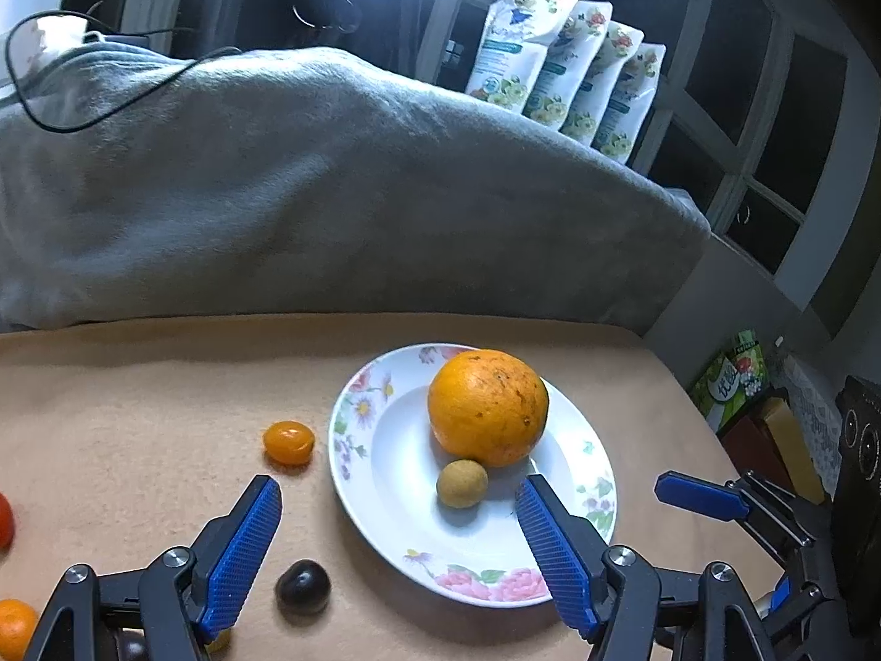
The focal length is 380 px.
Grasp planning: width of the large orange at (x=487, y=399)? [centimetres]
I'd put it at 7.0 cm.
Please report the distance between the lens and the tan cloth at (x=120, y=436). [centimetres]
About 17.9 cm.
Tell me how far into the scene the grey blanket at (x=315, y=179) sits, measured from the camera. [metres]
The camera is 0.192 m from the grey blanket at (x=315, y=179).
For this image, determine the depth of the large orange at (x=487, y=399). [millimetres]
Looks like 196 mm.
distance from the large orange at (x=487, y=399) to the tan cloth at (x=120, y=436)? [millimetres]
About 213 mm, straight-line.
